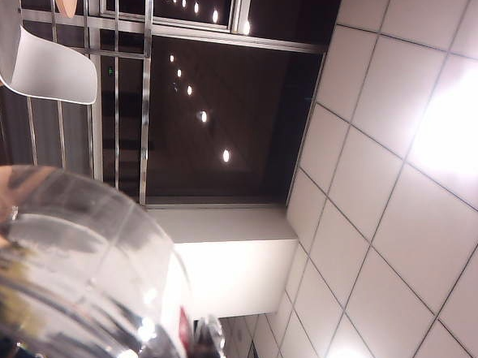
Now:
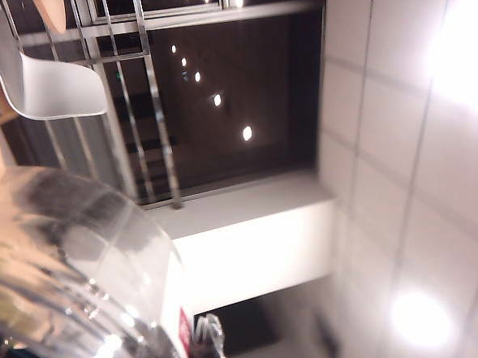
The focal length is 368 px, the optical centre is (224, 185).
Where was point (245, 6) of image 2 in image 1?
[251, 34]
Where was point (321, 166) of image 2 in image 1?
[291, 204]
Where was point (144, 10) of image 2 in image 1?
[154, 14]
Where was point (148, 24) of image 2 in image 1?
[154, 29]
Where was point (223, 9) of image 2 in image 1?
[230, 32]
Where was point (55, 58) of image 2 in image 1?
[54, 40]
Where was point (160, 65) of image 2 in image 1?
[155, 70]
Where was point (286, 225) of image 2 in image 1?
[245, 253]
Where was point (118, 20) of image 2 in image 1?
[126, 18]
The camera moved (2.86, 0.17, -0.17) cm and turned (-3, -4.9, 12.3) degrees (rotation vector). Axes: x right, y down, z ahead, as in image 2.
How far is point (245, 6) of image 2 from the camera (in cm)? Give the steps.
Match in image 1: (251, 34)
Lens distortion: small
With the camera's turn undone = (251, 34) rotated by (3, 4.9, -12.3) degrees = (248, 4)
Parallax in x = 248 - 245 = 3 px, too small to triangulate
Depth by eye ≈ 279.9 cm
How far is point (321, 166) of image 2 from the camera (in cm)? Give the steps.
Match in image 1: (291, 204)
Lens distortion: small
With the camera's turn undone = (291, 204) rotated by (3, 4.9, -12.3) degrees = (324, 167)
Parallax in x = 324 - 321 = 3 px, too small to triangulate
Depth by eye ≈ 322.6 cm
